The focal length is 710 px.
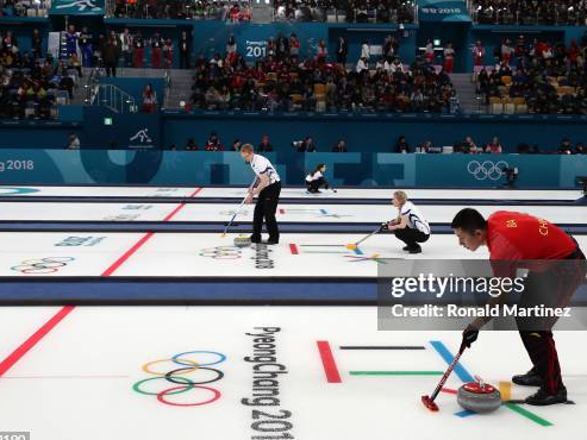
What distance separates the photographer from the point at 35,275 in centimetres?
831

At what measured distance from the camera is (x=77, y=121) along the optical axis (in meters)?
25.3

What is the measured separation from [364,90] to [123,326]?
21433 mm

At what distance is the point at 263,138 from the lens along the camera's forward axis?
23981mm

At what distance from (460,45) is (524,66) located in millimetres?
5237

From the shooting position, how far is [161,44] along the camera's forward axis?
3000 cm

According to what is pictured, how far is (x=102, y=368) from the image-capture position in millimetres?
5200

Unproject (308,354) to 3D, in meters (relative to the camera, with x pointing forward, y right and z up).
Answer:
(5.56, 0.12, -1.06)

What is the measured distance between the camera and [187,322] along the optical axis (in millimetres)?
6481

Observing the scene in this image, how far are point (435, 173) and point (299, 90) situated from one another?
22.7 feet

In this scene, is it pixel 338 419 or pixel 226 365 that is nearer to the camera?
pixel 338 419

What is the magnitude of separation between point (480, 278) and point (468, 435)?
10.5 feet

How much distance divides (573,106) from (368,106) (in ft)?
25.3

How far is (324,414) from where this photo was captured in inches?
173

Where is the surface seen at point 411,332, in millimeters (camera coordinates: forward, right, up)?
(6222, 1040, -992)

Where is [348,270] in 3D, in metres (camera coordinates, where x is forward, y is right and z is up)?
(8.80, 0.68, -0.63)

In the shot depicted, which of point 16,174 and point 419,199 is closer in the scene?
point 419,199

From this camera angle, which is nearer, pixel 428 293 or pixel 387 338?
pixel 387 338

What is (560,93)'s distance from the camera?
2707cm

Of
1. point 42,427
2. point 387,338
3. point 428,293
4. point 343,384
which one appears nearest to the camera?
point 42,427

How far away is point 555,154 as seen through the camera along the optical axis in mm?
23665

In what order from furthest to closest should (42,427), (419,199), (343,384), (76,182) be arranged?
(76,182), (419,199), (343,384), (42,427)

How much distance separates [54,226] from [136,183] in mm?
10116
